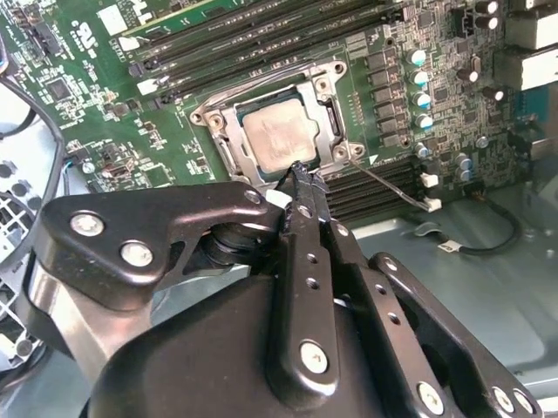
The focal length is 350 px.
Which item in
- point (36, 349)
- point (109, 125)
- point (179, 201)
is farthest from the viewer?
point (36, 349)

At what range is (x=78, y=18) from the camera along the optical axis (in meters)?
0.194

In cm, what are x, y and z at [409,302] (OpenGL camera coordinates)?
(4.0, -2.9, -10.3)

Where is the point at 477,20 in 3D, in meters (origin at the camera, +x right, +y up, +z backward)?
(0.111, 0.104, -0.190)

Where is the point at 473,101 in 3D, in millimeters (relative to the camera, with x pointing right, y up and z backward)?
(126, 68, -219)

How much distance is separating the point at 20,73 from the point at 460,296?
0.294 m

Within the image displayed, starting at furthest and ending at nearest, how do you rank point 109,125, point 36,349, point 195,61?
1. point 36,349
2. point 109,125
3. point 195,61

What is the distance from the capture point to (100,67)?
0.207 m

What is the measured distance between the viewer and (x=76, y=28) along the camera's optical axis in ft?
0.643

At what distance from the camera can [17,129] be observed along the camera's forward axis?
231 millimetres

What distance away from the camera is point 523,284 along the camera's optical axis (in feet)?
0.617

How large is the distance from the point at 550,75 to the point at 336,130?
117 mm

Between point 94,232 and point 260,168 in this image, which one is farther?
point 260,168

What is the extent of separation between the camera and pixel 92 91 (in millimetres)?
214

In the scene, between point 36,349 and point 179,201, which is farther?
point 36,349

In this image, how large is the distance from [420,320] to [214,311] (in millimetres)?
63

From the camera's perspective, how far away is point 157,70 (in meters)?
0.201

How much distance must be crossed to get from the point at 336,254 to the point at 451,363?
4.2cm

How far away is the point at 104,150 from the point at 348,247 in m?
0.192

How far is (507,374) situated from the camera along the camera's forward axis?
87 millimetres

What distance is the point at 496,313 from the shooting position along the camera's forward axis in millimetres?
181

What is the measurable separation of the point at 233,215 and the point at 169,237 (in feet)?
0.084

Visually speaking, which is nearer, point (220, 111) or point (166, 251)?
point (166, 251)
